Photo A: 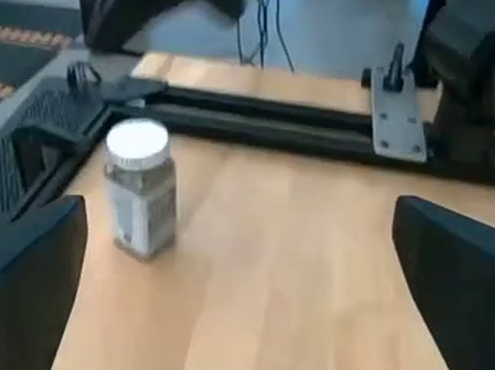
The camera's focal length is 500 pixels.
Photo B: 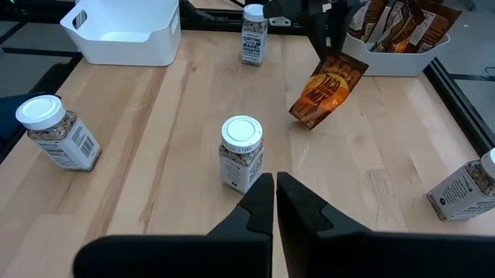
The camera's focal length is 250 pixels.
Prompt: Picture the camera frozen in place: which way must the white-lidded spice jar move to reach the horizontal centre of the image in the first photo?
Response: Right

